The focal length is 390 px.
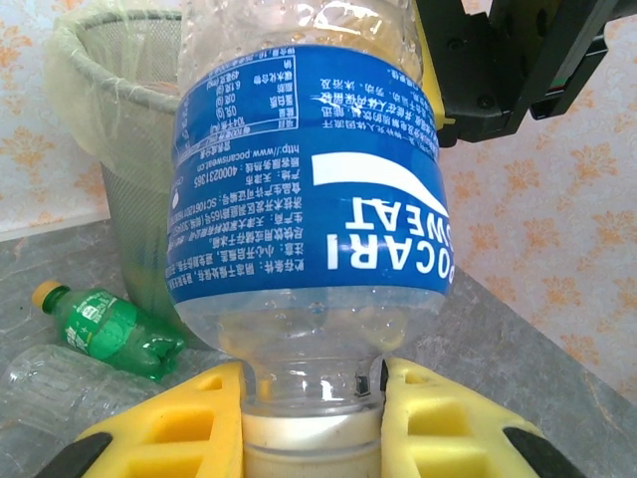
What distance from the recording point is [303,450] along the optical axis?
6.4 cm

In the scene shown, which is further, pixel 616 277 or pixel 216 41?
pixel 616 277

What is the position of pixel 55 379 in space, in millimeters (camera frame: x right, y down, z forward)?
(-209, 113, 313)

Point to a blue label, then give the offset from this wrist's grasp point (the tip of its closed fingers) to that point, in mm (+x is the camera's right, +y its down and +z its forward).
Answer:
(309,189), offset (-2, -43, -29)

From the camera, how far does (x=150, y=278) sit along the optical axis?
14.59 inches

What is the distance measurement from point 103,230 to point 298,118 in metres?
0.56

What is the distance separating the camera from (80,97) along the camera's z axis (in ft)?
0.87

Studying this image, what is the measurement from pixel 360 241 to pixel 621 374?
0.68m

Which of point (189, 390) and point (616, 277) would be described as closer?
point (189, 390)

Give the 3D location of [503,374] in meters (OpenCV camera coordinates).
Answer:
(0.239, 0.170, 0.490)

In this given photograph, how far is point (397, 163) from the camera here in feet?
0.23

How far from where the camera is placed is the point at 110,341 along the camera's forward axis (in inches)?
14.27

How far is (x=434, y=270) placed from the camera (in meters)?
0.07

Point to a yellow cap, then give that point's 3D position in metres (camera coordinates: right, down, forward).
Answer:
[46, 293], at (-0.271, 0.054, 0.393)

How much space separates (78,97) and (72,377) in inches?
8.65

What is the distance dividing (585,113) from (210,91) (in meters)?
0.59

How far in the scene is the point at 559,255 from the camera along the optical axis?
58.2cm

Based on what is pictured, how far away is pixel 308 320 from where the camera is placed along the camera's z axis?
65 millimetres

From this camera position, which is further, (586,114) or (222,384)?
(586,114)
